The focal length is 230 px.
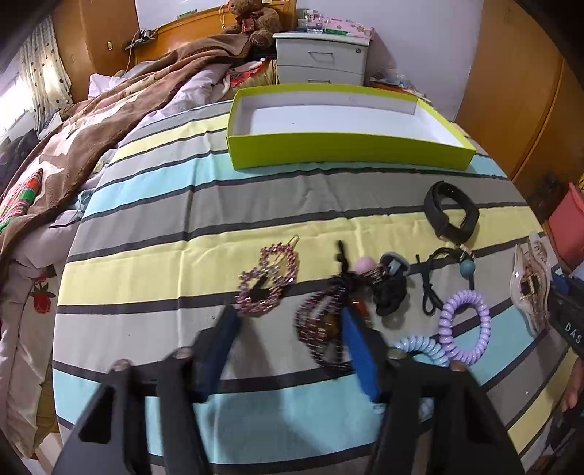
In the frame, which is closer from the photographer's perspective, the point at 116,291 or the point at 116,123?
the point at 116,291

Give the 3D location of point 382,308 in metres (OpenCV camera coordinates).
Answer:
(0.050, 0.030, 0.110)

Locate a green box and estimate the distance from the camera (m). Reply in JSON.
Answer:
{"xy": [347, 148], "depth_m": 0.174}

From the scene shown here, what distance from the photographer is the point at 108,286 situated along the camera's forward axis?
127 millimetres

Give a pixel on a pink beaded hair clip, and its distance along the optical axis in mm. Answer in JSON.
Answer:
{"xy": [268, 280], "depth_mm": 132}

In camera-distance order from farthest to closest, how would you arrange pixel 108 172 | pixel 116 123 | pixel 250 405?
pixel 116 123
pixel 108 172
pixel 250 405

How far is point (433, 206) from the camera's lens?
14.6 centimetres

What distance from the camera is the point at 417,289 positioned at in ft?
0.41

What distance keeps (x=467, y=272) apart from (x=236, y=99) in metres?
0.29

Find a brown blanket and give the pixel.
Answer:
(110,121)

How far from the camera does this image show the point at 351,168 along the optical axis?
0.19 metres

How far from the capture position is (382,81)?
86.3 cm

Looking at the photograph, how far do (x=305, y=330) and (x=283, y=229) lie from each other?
2.69 inches

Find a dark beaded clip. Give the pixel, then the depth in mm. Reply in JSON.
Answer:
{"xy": [321, 329], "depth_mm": 116}

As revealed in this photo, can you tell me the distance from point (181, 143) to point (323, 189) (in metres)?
0.18

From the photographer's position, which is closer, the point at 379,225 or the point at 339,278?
the point at 339,278

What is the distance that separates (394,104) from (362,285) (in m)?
0.30

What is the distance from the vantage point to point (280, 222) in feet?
0.51

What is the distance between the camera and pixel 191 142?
0.716 feet

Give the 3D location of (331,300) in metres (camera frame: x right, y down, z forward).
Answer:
(0.024, 0.028, 0.124)

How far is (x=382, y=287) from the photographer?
113mm
